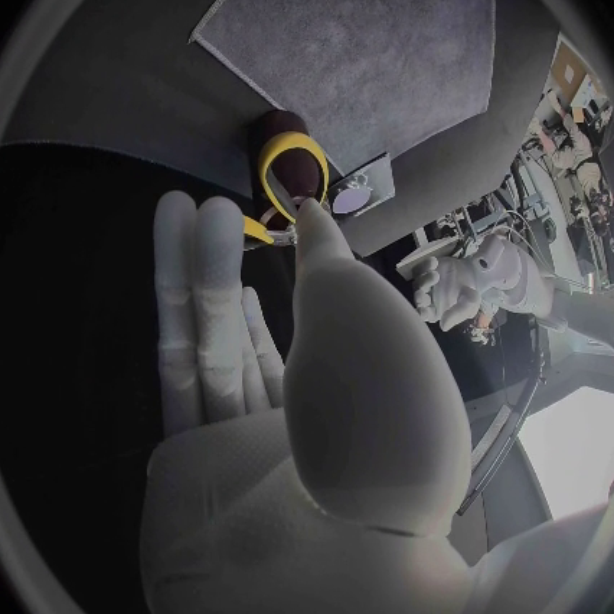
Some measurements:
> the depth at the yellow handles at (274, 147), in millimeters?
96 mm
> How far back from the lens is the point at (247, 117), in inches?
6.8 in
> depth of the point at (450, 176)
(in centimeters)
36.2 cm
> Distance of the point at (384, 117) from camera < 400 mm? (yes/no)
yes
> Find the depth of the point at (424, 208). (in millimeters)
493 mm
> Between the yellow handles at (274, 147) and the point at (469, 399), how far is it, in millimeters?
2847 mm
